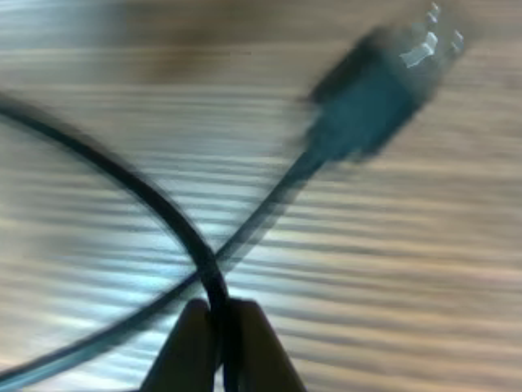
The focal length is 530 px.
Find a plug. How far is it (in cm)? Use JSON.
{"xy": [376, 89], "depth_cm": 14.7}
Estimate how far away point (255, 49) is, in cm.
15.7
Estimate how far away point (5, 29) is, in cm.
18.8
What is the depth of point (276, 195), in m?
0.168
